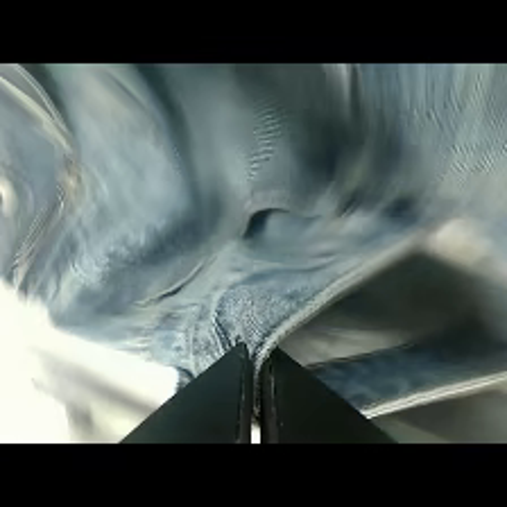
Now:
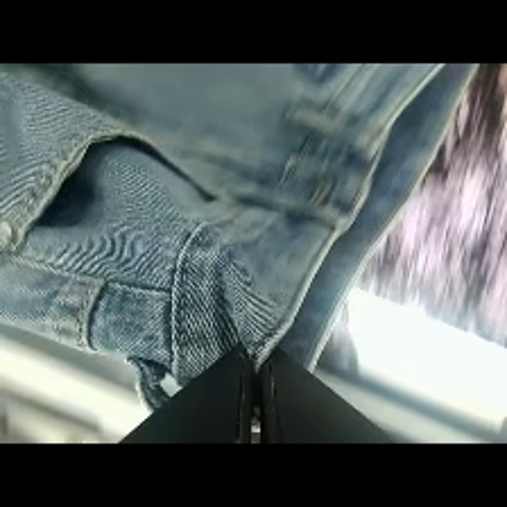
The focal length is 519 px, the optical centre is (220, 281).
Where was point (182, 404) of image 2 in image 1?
on the gripper
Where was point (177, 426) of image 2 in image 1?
on the gripper
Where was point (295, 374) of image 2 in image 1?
on the gripper
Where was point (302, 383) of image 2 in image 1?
on the gripper
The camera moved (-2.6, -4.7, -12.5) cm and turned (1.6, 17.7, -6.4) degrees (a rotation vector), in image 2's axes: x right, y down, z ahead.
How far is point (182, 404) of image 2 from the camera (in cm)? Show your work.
In image 1: it moves with the camera, so can't triangulate
Depth ≈ 11.7 cm
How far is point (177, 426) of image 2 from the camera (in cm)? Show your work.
In image 1: it moves with the camera, so can't triangulate
Depth ≈ 10.5 cm
